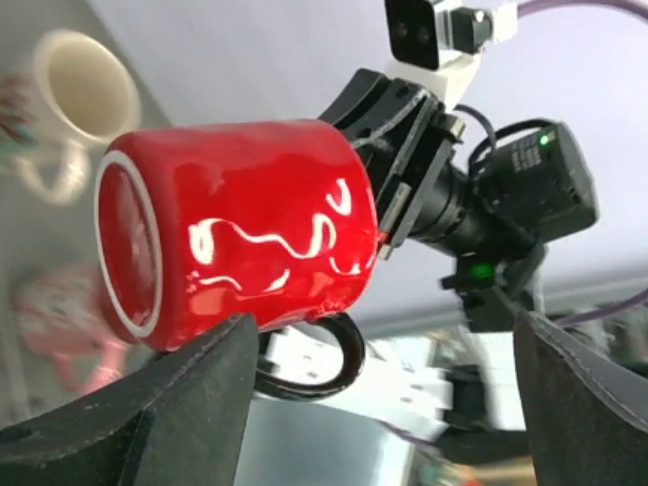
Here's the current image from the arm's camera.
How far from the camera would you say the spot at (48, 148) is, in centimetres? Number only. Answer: 50.5
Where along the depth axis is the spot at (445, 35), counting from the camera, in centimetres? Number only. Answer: 32.1
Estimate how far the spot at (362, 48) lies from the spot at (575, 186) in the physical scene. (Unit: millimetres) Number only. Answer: 430
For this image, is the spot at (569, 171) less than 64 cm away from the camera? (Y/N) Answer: Y
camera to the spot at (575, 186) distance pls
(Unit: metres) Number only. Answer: 0.335
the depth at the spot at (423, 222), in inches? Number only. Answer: 13.8
